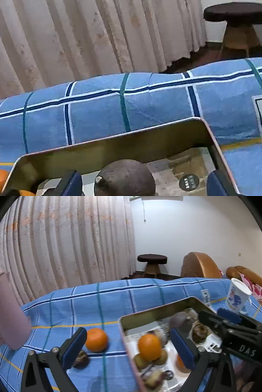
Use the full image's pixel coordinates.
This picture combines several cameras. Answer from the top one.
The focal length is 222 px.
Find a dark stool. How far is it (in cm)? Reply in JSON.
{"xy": [238, 15], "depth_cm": 150.2}
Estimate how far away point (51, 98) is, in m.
0.285
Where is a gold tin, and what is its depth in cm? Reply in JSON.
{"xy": [112, 144], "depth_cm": 20.8}
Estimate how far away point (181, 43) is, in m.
2.004
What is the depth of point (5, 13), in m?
0.851
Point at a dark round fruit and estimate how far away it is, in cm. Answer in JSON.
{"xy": [124, 188], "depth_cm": 15.4}
